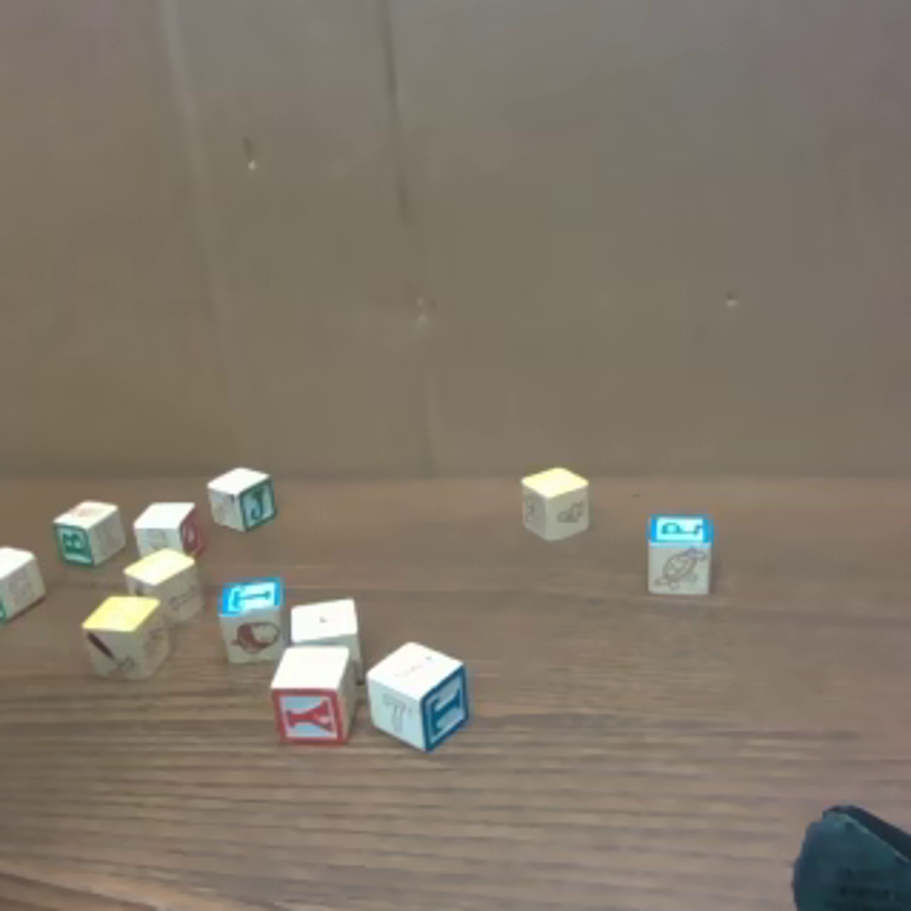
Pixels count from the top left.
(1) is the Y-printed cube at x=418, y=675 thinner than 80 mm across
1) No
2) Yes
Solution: 2)
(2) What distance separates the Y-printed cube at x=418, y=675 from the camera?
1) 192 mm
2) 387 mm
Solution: 2)
